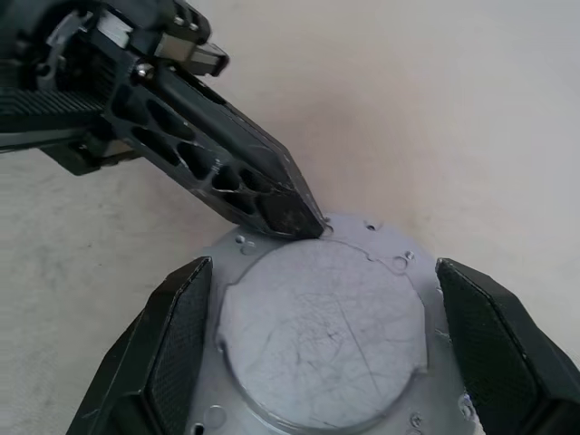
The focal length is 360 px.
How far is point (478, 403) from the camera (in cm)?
7.6
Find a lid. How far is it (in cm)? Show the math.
Location: (324, 333)
Edge pixels: (261, 260), (388, 406)
Apparent size = √((388 - 261)² + (406 - 260)²) = 194 px
True size ≈ 4.8 cm
Depth = focal length · true size / apparent size = 360 · 4.8 / 194 = 8.9 cm
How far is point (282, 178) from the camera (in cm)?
10.2
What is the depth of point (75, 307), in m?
0.125
